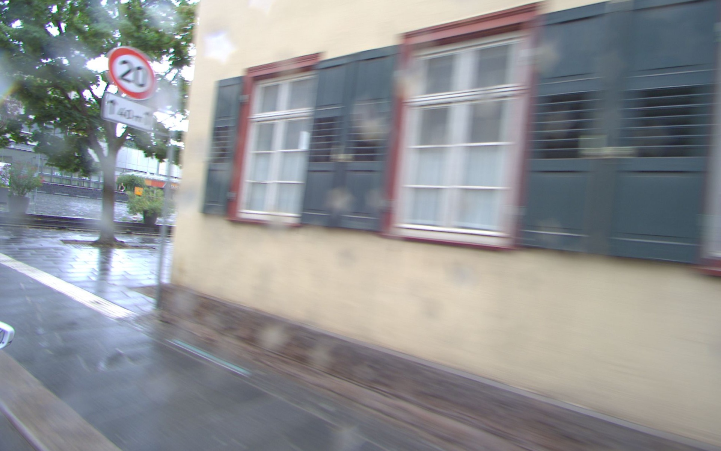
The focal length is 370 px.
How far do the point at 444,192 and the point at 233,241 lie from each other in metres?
2.34

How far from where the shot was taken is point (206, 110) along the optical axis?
175 inches

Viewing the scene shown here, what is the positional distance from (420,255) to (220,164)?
2.60 m

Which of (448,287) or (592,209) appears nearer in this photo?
(592,209)

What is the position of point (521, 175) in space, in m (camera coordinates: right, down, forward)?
(1.10, -0.40, 2.54)

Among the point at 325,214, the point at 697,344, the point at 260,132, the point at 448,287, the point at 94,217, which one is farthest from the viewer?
the point at 94,217

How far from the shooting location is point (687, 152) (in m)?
2.00

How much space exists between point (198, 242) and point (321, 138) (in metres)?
2.03

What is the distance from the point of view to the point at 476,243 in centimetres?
274

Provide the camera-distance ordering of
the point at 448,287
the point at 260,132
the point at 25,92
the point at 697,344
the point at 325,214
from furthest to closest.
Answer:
the point at 25,92
the point at 260,132
the point at 325,214
the point at 448,287
the point at 697,344

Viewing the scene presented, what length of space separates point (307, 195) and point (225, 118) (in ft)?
5.22

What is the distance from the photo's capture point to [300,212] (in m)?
3.48

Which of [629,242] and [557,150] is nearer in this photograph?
[629,242]

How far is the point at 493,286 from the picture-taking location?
100 inches

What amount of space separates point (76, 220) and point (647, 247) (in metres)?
17.3

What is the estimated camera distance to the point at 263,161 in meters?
4.08

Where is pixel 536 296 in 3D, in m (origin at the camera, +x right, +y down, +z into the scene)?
(1.14, 0.38, 2.42)

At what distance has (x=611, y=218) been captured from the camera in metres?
2.18

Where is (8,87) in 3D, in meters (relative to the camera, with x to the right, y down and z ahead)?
(-9.35, -3.76, 9.80)

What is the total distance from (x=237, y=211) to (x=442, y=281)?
8.06 feet

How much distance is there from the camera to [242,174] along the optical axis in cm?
409

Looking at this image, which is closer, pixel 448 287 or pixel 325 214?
pixel 448 287

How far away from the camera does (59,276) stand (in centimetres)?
623
